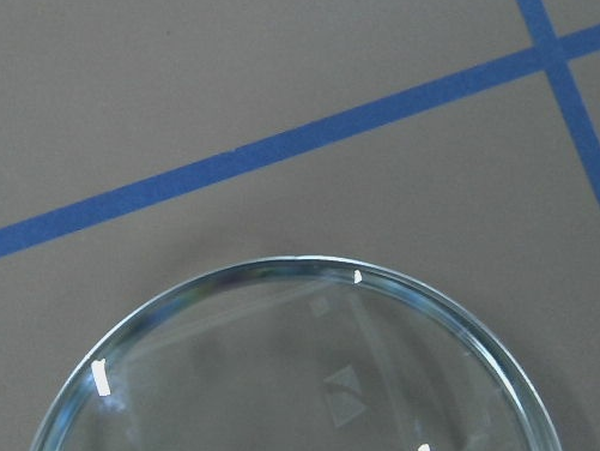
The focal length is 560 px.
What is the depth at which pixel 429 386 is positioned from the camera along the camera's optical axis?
205 millimetres

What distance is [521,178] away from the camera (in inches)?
8.72

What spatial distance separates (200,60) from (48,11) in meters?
0.06

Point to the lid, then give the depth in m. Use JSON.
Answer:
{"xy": [289, 406], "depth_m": 0.202}

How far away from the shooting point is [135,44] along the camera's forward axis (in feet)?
0.69

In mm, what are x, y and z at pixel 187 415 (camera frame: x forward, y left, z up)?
(197, 40, -68)

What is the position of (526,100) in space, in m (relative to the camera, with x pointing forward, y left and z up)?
(0.224, -0.090, 0.050)

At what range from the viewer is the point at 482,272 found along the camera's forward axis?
217 mm

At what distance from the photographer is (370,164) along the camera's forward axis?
0.709 feet

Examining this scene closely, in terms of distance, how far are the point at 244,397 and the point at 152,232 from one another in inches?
2.73

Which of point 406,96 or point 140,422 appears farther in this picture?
point 406,96

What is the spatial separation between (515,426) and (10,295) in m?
0.19

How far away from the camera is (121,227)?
205mm

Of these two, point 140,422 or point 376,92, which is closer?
point 140,422

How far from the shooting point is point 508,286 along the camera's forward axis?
0.22 meters

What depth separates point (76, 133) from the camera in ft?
0.68
